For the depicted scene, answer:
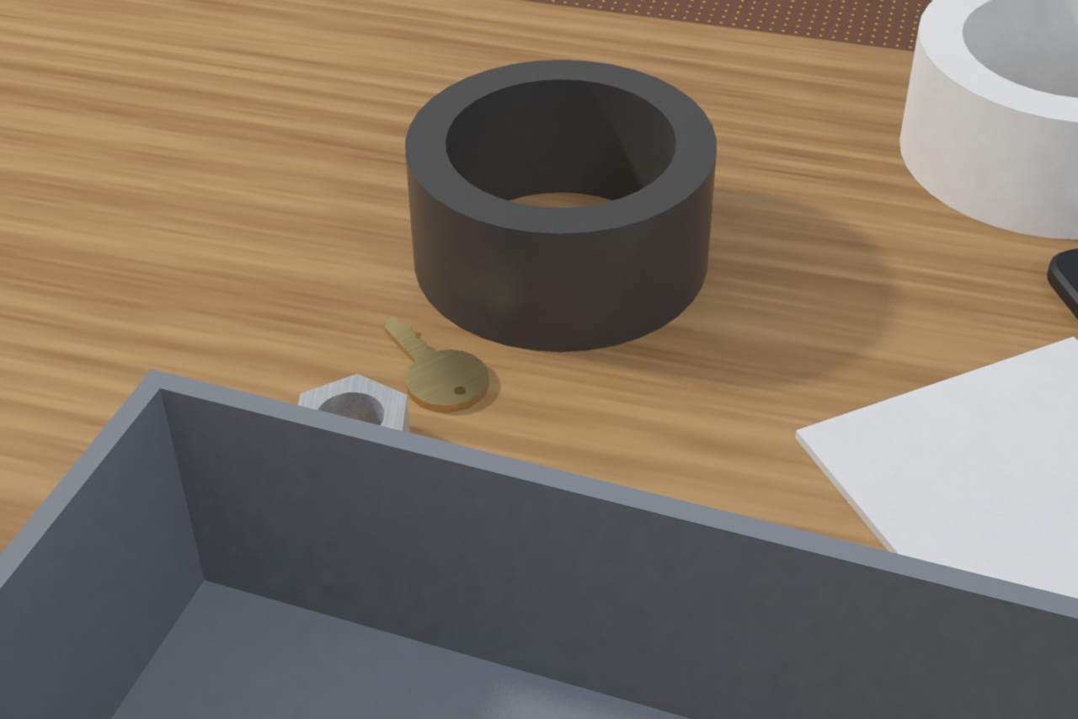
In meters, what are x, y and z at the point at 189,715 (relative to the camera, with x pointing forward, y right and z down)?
(0.395, -0.089, 0.091)

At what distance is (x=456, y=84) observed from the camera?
1.763 feet

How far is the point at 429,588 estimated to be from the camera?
0.396 m

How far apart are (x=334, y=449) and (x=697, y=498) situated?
127 millimetres

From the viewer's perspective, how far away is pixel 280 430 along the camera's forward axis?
37.6cm

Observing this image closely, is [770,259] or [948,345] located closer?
[948,345]

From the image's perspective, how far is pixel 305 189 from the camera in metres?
0.574

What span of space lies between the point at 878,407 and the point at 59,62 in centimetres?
37.3

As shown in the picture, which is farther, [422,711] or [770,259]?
[770,259]

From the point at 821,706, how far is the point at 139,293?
0.913 ft

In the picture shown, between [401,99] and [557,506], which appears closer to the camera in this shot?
[557,506]

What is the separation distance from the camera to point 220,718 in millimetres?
395

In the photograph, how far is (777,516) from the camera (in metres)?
0.449

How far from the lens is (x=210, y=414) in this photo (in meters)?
0.381

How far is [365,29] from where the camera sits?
0.663 m

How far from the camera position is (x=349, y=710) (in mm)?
396

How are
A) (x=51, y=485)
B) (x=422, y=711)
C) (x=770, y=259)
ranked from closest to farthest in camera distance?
(x=422, y=711)
(x=51, y=485)
(x=770, y=259)

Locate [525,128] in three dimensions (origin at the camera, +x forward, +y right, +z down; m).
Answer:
(0.550, -0.005, -0.082)

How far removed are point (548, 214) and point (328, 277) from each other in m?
0.095

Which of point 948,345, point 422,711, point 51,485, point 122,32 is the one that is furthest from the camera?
point 122,32

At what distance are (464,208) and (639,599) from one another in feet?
0.527

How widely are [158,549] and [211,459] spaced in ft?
0.095

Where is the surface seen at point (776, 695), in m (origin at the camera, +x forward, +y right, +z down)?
(0.375, 0.057, 0.081)
